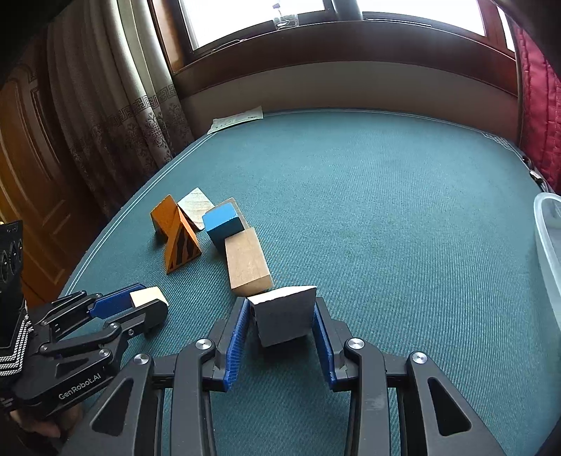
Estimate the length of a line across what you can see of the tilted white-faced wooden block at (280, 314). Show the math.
Real span: about 3.1 cm
Endpoints: (256, 322), (314, 305)
Span in pixels = sqrt((314 - 256)^2 + (322 - 305)^2) = 60 px
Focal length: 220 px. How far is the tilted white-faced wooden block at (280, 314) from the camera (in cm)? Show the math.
Distance from the camera = focal length * real span / span in pixels = 220 * 3.1 / 60 = 11.4 cm
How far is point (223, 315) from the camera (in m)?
0.15
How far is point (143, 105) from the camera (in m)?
0.49
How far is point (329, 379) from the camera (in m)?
0.07
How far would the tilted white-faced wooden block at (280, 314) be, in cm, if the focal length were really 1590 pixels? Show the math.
Distance from the camera = focal length * real span / span in pixels = 1590 * 3.1 / 60 = 82.2 cm
